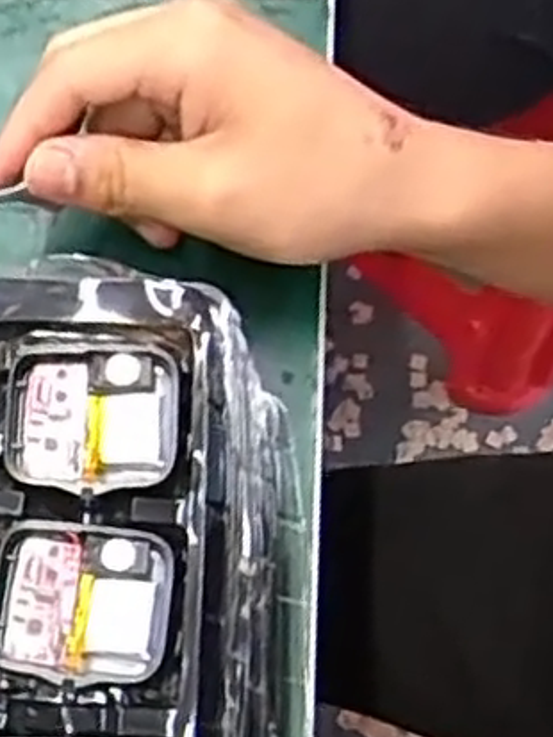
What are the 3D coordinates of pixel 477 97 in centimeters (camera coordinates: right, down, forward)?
(10.1, -13.6, 61.2)

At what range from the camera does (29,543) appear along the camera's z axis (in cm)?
26.7

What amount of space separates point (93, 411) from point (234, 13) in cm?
13.7

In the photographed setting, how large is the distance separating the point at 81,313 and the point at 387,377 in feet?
2.908

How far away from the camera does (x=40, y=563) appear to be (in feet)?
0.872

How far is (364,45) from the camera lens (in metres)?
0.562

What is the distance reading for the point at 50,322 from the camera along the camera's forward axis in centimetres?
28.9

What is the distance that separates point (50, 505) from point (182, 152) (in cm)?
13.4

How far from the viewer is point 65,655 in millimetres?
259

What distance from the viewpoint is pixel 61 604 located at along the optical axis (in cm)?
26.3

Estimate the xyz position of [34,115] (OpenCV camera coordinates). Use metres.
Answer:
(-0.074, -0.077, 0.357)

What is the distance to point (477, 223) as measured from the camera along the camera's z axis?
38.2 centimetres

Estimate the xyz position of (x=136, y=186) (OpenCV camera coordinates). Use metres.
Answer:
(-0.043, -0.055, 0.358)

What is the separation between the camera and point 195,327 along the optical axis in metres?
0.285

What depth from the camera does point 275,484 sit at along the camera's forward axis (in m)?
0.367
